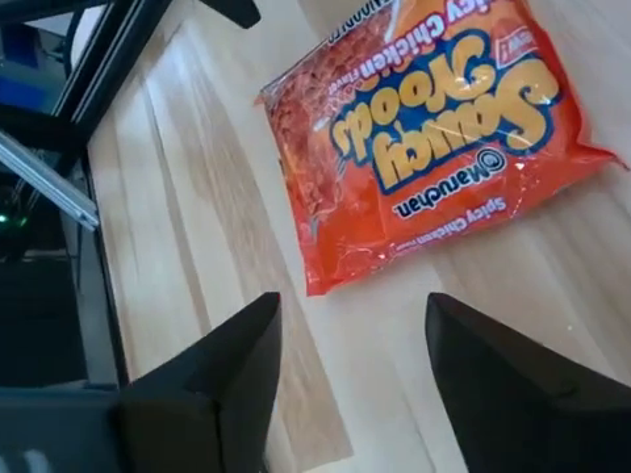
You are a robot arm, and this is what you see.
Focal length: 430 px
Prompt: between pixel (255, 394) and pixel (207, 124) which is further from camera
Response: Pixel (207, 124)

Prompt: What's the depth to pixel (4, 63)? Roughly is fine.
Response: 204 cm

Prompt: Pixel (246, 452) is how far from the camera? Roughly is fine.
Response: 7 cm

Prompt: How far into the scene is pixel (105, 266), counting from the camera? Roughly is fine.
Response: 45 cm

